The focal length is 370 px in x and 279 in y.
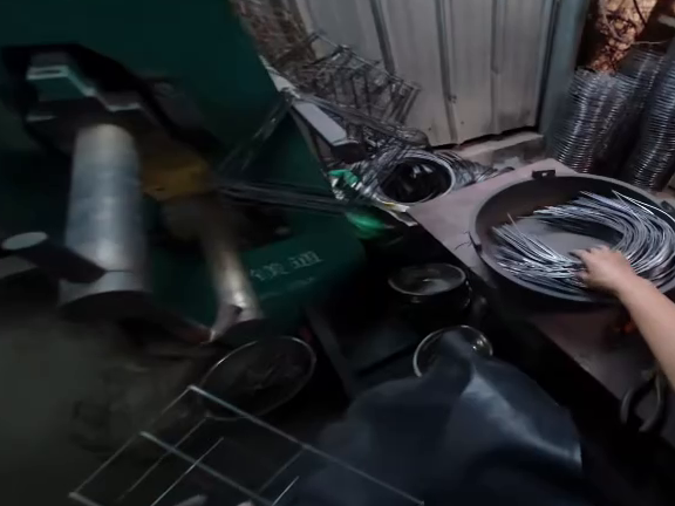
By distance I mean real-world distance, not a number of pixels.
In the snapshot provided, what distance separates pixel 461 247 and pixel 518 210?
0.155 metres

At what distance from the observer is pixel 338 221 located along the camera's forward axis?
916 mm

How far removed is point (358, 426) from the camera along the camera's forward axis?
60.8 centimetres

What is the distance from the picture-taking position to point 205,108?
59.8 cm

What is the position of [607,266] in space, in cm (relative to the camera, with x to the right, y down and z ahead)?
(31.6, 3.6, 40.8)

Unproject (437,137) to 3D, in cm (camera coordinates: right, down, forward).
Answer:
(33.3, -62.0, 151.6)

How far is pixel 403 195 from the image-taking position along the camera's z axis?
1.314 m

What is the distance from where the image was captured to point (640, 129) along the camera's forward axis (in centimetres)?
112.1

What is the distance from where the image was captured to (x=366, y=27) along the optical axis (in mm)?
1070

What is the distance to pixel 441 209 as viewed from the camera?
2.711ft

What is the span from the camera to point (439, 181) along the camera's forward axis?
1.197 metres

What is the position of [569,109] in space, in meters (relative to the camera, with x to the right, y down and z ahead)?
(0.724, -0.670, 1.093)

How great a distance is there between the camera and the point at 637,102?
1.096 m
